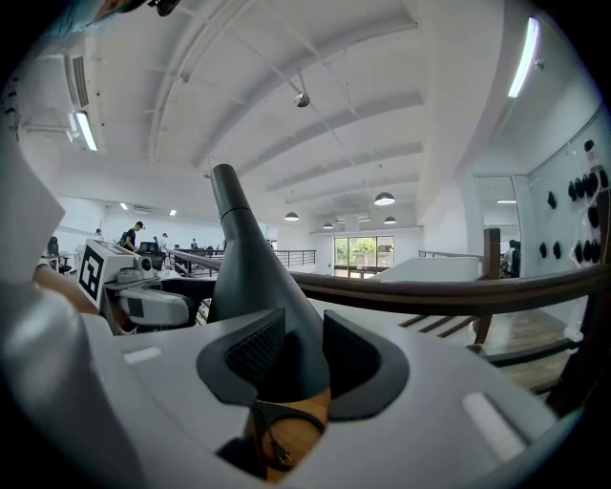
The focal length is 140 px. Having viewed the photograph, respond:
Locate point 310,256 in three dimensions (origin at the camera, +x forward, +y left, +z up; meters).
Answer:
(6.465, -0.366, -0.718)

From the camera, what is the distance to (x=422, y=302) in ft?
0.879

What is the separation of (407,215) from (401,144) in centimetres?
350.8

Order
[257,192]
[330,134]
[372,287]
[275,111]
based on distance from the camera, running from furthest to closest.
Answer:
[257,192]
[330,134]
[275,111]
[372,287]

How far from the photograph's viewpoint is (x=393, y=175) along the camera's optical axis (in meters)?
4.056

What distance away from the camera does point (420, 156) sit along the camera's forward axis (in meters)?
2.953

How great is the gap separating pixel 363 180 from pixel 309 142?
7.353ft

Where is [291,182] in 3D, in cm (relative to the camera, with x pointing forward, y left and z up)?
(497.1, 39.4, 207.7)

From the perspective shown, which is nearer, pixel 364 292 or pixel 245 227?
pixel 245 227

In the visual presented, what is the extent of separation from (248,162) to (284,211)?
2536mm

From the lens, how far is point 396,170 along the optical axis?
377.5cm

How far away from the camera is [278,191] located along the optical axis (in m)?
5.532

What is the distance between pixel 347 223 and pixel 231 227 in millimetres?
6660

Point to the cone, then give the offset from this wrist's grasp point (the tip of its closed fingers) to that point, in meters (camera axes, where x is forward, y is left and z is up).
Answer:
[253, 287], offset (0.018, 0.038, 0.010)

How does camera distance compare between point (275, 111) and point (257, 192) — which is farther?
point (257, 192)

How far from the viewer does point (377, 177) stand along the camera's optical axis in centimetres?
428.8

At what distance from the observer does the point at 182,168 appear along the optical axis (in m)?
3.369

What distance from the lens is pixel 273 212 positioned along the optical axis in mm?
5839
